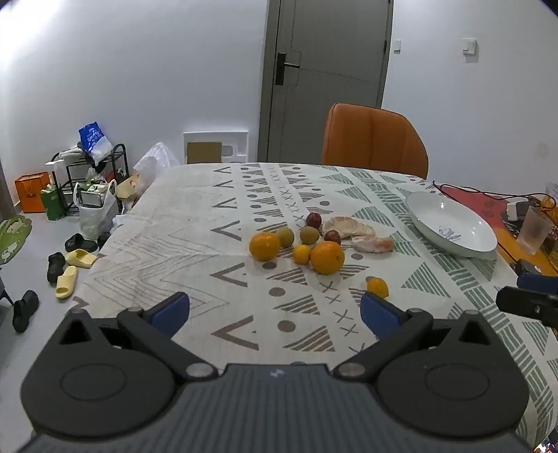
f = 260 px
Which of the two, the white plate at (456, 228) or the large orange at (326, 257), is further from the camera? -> The white plate.
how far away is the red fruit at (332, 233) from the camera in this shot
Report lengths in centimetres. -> Approximately 35.8 centimetres.
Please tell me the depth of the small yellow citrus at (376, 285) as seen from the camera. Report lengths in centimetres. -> Approximately 28.3 centimetres.
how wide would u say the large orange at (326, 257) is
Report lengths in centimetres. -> Approximately 4.1 centimetres.
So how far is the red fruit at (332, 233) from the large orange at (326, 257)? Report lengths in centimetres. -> Approximately 6.5 centimetres.
